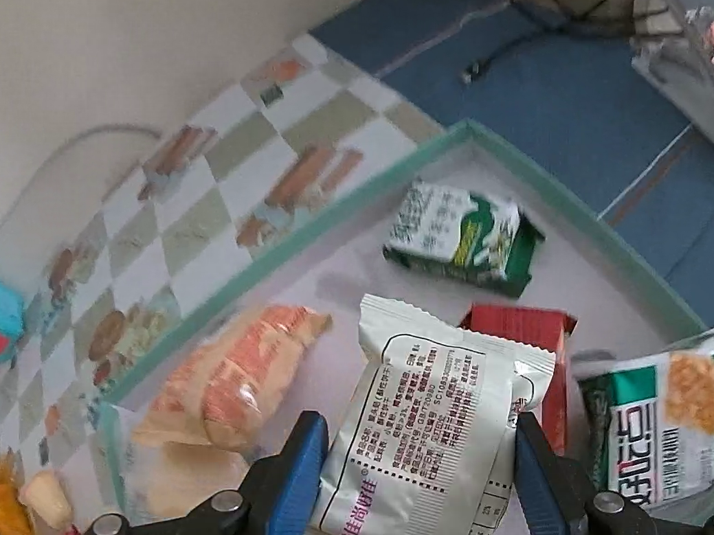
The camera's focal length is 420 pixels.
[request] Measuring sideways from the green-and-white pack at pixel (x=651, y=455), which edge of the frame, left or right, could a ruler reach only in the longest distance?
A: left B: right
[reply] A
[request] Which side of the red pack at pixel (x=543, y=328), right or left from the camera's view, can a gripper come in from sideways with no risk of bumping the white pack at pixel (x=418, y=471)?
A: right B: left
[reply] A
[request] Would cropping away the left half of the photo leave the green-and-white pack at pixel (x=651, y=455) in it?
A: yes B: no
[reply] A
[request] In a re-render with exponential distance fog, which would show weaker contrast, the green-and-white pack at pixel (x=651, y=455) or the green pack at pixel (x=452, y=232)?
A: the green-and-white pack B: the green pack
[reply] B
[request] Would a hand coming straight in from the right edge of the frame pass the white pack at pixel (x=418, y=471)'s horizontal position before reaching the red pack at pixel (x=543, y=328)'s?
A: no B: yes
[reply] A
